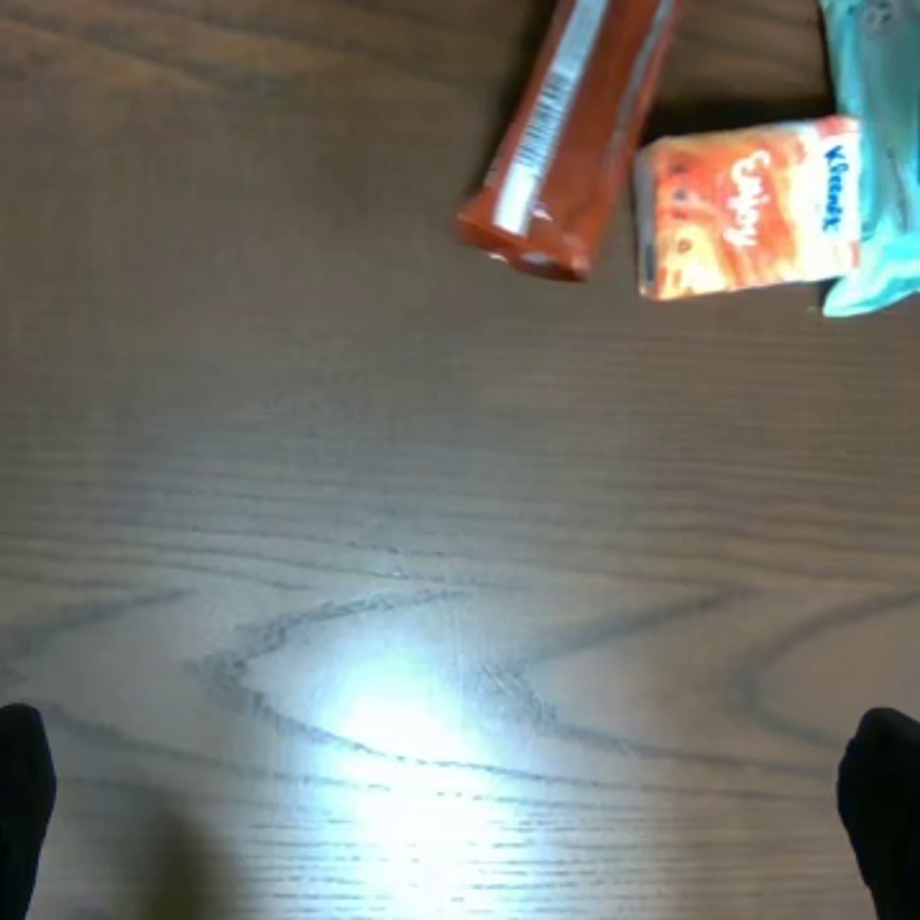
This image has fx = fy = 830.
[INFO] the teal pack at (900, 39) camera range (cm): 28.2
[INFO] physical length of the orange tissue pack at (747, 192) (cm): 7.5
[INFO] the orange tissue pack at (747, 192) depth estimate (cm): 27.8
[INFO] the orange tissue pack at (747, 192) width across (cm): 5.1
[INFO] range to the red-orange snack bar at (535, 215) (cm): 28.4
